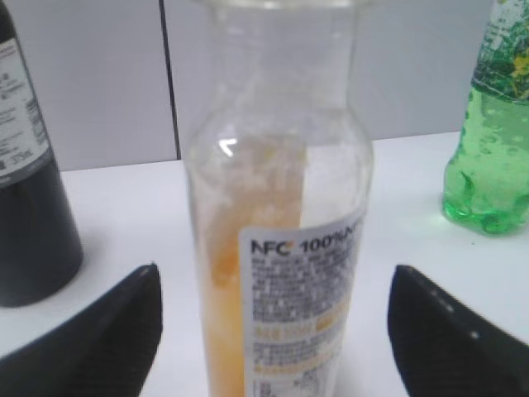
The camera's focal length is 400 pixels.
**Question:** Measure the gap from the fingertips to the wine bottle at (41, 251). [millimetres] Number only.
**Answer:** 154

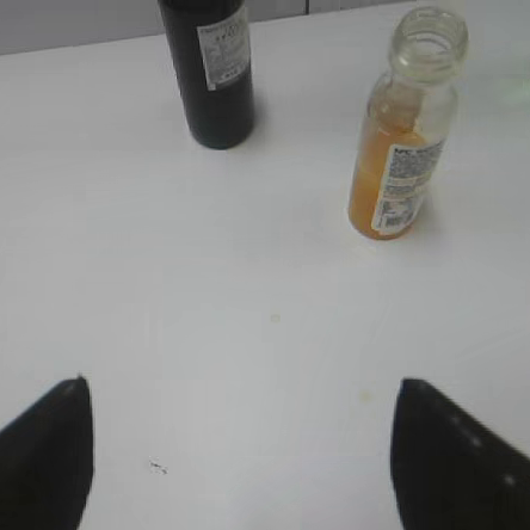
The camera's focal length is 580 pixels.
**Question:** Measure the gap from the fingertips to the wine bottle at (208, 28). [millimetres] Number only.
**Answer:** 327

